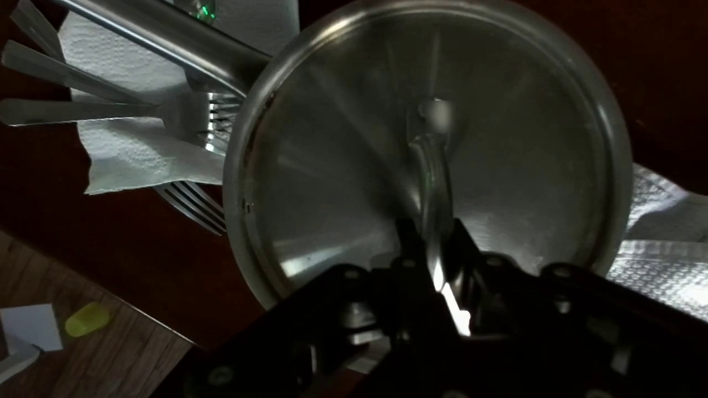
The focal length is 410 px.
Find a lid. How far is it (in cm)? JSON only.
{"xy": [321, 181], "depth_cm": 18.6}
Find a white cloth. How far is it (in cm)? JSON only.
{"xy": [141, 159], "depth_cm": 27.5}
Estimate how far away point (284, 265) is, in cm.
19.2
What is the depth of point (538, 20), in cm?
16.9
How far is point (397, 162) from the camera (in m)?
0.180
